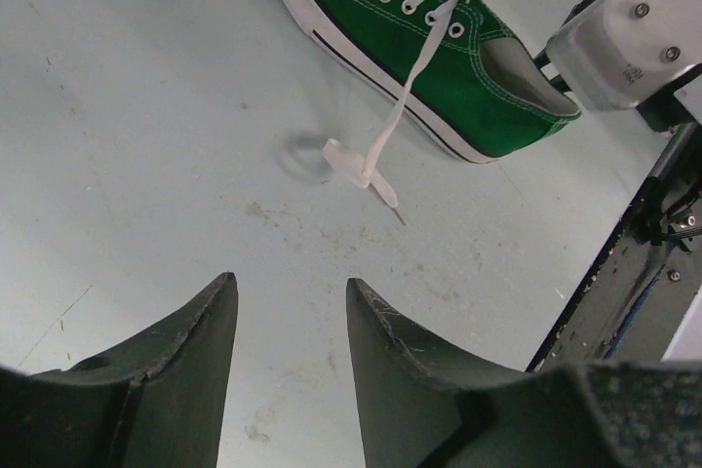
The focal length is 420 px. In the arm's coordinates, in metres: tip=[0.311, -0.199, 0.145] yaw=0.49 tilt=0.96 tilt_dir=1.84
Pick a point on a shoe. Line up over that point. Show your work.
Shoe: at (482, 101)
Spot straight below the gripper: (228, 269)
Error right in the image ~ 0.170 m
Error up in the image ~ 0.118 m
Image right, in the arm's axes = (cos(yaw), sin(yaw)) = (cos(0.49), sin(0.49)) = (0.882, 0.471)
Image up, in the arm's axes = (-sin(yaw), cos(yaw)) = (-0.471, 0.882)
Move = error right * image right + error up * image up = 0.170 * (0.882, 0.471) + 0.118 * (-0.471, 0.882) = (0.094, 0.184) m
Goal = tip + move = (0.311, -0.199) + (0.094, 0.184) = (0.405, -0.015) m
Length of the move = sqrt(0.094**2 + 0.184**2) = 0.207 m
Lined up before the move (within 0.02 m)? 0.207 >= 0.02, so no
